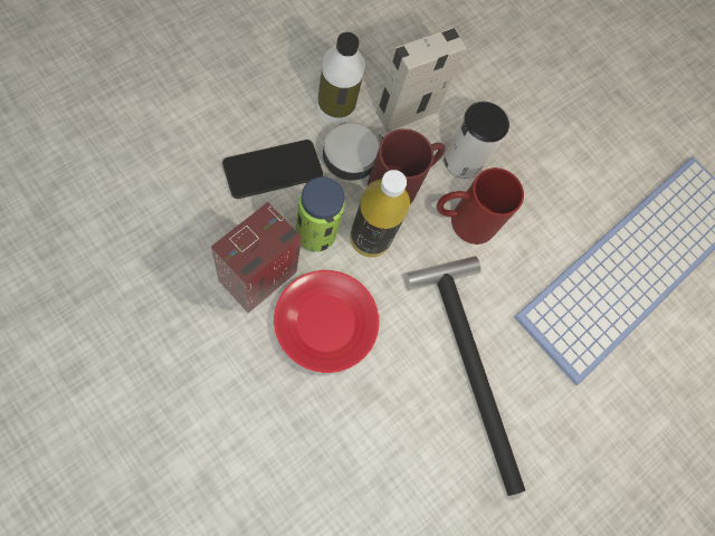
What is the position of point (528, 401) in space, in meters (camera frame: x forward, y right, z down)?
(0.916, 0.243, 0.189)

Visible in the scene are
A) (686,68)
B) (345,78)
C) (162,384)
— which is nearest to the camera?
(162,384)

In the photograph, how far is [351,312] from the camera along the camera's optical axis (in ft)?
3.014

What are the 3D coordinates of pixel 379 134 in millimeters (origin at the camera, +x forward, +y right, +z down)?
(1016, 34, -209)

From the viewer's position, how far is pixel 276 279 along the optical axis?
0.871 meters

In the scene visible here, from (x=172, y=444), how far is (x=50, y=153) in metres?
0.456

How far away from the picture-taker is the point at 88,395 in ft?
2.754

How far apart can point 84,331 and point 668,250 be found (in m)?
0.866

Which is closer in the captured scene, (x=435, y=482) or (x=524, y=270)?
(x=435, y=482)

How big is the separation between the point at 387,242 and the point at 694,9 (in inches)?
30.90

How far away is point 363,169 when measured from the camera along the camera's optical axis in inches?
37.84

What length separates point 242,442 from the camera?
84.7cm

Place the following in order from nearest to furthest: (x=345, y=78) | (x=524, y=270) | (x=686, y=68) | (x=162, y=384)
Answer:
(x=162, y=384)
(x=345, y=78)
(x=524, y=270)
(x=686, y=68)

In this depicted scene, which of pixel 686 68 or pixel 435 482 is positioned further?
pixel 686 68

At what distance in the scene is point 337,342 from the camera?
35.52 inches

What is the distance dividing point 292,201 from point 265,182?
4.8cm

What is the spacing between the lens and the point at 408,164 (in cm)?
98.5

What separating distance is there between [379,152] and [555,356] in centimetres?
38.5

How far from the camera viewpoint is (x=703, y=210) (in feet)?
3.405

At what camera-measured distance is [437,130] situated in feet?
3.408

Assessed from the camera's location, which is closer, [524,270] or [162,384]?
[162,384]

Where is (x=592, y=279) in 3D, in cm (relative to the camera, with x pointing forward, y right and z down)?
(97.2, 35.3, 1.8)

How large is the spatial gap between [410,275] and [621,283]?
1.072ft
